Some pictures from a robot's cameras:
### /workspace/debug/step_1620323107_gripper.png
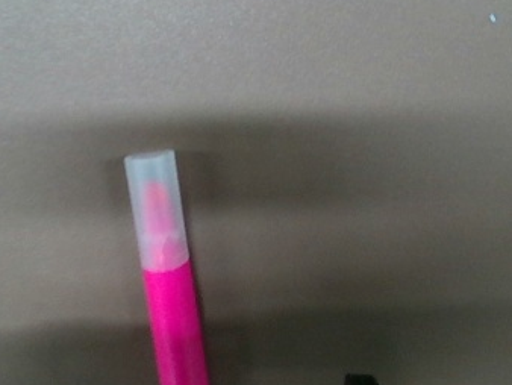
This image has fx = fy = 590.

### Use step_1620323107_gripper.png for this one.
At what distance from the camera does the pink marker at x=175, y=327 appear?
191 millimetres.

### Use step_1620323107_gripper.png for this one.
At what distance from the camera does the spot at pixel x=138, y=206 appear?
185 millimetres.

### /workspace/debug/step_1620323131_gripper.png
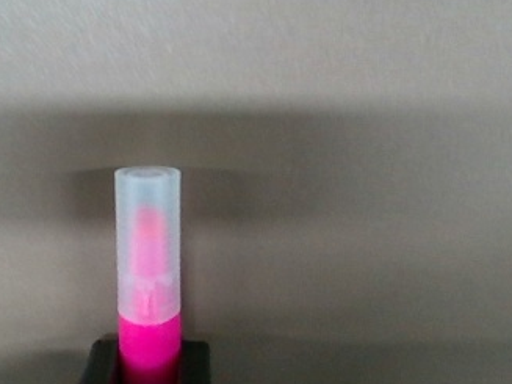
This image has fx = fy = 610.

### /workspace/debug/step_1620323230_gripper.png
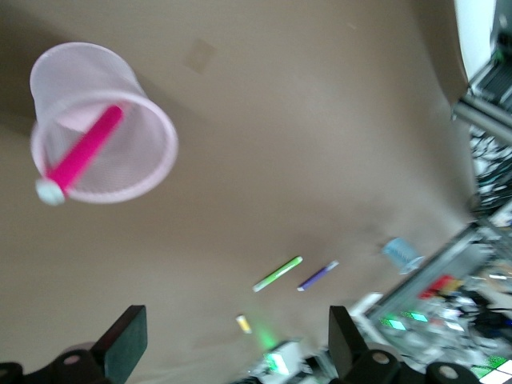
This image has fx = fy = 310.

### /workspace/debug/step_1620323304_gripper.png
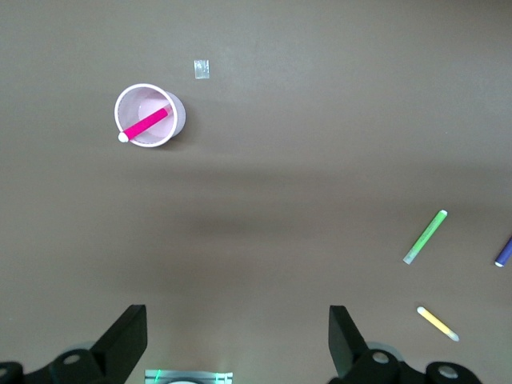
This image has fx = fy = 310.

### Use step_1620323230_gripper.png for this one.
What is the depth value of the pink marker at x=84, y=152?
219 millimetres.

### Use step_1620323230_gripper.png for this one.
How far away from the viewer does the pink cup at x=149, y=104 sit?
207 millimetres.

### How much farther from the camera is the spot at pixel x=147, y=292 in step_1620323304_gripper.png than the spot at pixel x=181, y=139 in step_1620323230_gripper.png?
289 millimetres.

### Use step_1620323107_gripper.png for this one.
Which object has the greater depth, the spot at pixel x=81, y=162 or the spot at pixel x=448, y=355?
The spot at pixel x=448, y=355.

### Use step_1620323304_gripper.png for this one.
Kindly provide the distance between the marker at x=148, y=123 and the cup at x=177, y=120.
47 millimetres.

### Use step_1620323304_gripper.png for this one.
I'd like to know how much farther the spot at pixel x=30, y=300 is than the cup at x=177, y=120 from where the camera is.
135 millimetres.

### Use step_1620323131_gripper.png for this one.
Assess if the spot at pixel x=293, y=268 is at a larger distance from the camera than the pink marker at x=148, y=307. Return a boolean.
True

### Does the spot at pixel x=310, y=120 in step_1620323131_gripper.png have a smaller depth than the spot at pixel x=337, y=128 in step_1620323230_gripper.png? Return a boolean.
True

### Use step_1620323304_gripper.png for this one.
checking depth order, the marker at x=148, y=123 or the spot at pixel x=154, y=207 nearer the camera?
The marker at x=148, y=123.

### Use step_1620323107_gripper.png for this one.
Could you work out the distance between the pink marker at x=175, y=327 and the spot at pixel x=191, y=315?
7 millimetres.

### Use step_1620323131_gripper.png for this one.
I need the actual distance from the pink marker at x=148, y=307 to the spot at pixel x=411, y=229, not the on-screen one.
73 millimetres.

